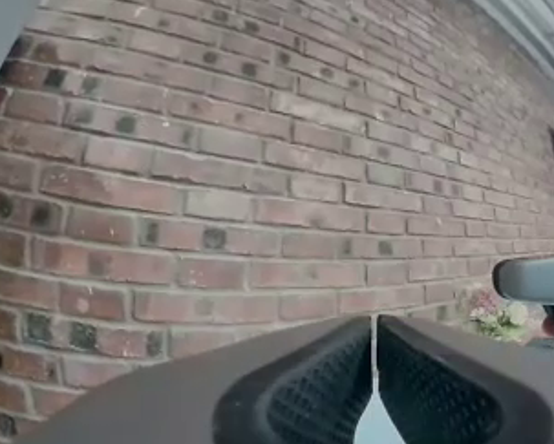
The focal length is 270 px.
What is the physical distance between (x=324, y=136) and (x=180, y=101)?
0.32 metres

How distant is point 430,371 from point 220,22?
0.74 meters

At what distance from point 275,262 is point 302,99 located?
0.37 m

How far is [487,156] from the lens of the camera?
821 millimetres

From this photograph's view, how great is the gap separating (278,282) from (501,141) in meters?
1.09

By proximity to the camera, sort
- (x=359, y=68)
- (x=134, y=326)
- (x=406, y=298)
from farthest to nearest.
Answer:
(x=359, y=68), (x=406, y=298), (x=134, y=326)

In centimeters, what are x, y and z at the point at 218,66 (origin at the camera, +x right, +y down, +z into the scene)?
(-14.3, -32.7, 56.4)

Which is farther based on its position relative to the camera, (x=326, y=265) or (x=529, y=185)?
(x=529, y=185)

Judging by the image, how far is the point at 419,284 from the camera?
0.65m

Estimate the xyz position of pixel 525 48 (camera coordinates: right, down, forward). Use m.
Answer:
(1.771, -1.299, 1.230)

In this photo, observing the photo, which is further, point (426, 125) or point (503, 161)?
point (503, 161)

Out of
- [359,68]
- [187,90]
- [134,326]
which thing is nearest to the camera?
[134,326]

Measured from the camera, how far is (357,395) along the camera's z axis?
0.10m

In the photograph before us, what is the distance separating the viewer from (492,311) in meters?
0.43

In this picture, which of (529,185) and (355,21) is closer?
(355,21)

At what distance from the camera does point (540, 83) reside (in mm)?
1203

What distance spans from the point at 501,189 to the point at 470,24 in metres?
0.96

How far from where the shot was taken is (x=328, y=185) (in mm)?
607

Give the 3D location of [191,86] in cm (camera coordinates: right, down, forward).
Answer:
(-18.8, -26.6, 54.4)

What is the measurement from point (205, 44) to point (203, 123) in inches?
7.62

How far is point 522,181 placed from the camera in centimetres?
88.7

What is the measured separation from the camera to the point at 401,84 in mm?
724

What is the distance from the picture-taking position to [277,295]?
1.783 ft
